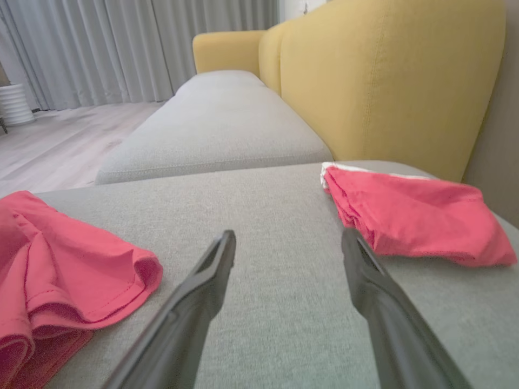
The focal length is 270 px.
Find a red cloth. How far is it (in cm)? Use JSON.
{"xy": [420, 218], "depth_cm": 25.2}
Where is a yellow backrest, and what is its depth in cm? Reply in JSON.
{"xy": [388, 61], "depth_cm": 49.3}
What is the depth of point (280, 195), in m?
0.347
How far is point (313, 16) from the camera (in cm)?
84.3
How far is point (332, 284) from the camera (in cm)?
22.2
